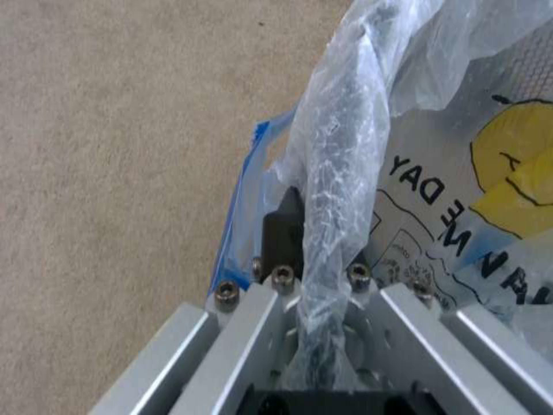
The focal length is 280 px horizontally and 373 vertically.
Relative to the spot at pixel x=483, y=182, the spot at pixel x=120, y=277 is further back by 17.5 cm.
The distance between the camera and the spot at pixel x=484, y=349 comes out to 7.2 cm.
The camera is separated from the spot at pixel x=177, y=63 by 49.7 cm.
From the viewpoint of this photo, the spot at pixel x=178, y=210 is 41.4 cm away.
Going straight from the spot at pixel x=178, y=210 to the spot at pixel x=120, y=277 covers 10.1 cm.
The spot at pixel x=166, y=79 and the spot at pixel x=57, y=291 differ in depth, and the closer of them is the spot at pixel x=57, y=291.
